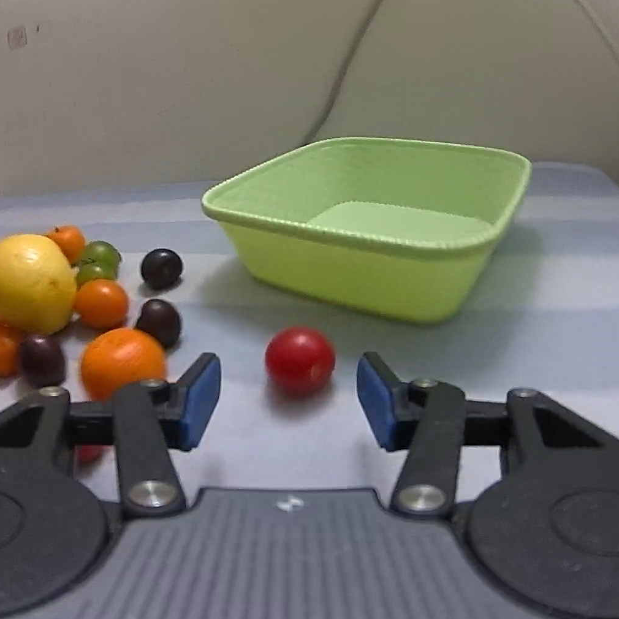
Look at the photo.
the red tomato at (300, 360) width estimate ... 3 cm
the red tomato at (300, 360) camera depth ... 18 cm
